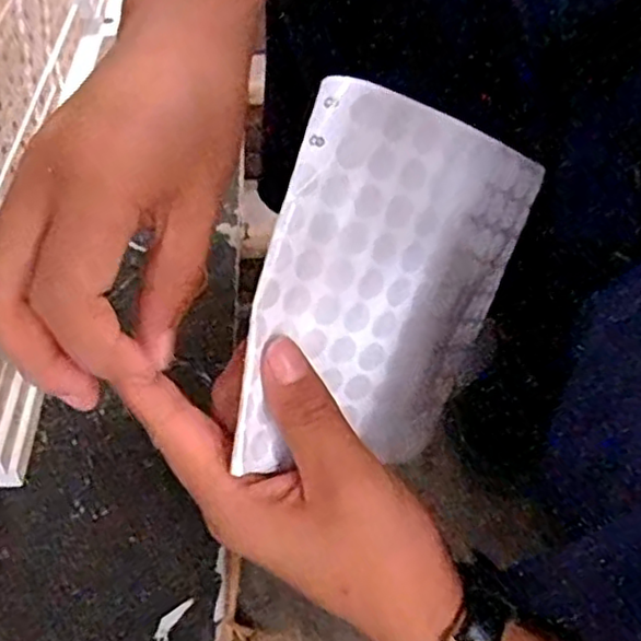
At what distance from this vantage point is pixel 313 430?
223mm

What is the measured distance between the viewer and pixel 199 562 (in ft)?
1.221

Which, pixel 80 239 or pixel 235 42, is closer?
pixel 80 239

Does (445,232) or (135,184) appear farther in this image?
(445,232)

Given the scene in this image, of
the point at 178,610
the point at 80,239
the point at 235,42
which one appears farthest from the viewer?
the point at 178,610

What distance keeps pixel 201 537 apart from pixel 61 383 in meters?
0.198

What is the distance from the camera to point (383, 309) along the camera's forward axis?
0.803ft

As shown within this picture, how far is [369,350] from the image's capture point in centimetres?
24.9

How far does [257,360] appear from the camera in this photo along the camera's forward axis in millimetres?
226

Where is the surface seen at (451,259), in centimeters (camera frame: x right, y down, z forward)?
(4.5, -2.0, 25.6)

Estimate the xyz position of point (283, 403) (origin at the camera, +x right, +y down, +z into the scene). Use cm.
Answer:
(-1.1, 2.6, 22.4)

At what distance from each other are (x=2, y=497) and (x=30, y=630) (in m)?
0.081

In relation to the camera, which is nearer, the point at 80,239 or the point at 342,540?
the point at 80,239

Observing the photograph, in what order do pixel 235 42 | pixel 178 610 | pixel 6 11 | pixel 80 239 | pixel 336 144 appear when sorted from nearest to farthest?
pixel 80 239 → pixel 336 144 → pixel 235 42 → pixel 178 610 → pixel 6 11

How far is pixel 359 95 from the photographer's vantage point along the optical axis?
219mm

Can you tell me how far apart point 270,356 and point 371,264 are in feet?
0.144

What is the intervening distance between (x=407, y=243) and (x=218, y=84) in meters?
0.079

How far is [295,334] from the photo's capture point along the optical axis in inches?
9.23

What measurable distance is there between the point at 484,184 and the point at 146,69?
0.379ft

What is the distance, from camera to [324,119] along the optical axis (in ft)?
0.729

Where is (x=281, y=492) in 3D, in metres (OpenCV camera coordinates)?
(-0.012, 0.054, 0.226)

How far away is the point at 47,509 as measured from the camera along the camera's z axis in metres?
0.390

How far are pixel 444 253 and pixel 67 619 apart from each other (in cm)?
25.9
